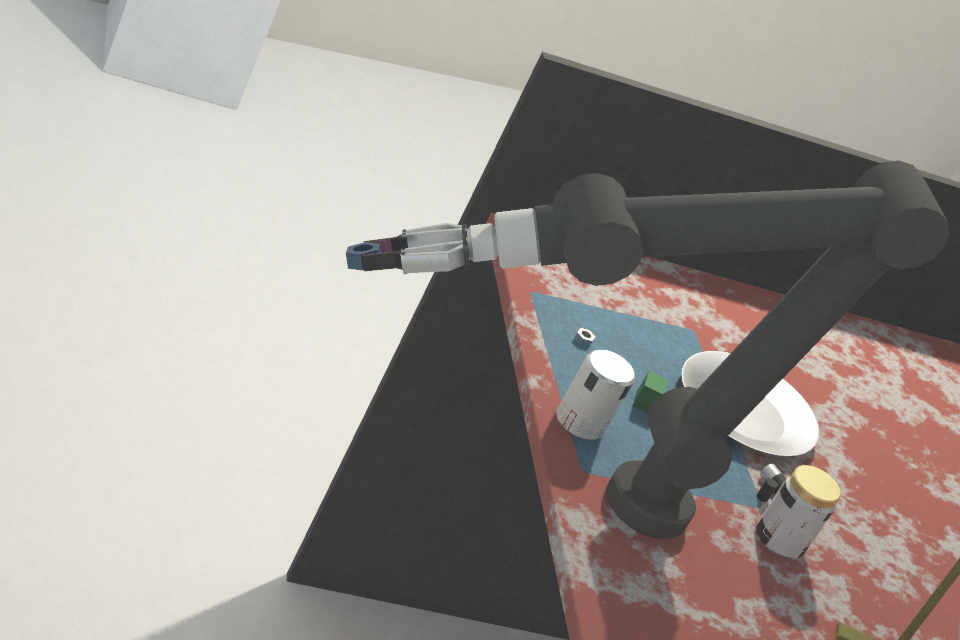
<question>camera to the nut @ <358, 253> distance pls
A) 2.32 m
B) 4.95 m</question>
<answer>A) 2.32 m</answer>
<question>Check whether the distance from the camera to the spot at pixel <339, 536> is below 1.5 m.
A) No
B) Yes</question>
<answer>A) No</answer>
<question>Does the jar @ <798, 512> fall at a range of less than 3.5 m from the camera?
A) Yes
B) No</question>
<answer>A) Yes</answer>
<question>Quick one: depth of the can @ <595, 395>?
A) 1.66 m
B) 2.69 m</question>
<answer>B) 2.69 m</answer>
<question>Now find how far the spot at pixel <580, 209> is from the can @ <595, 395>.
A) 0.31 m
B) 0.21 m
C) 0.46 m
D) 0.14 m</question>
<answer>C) 0.46 m</answer>
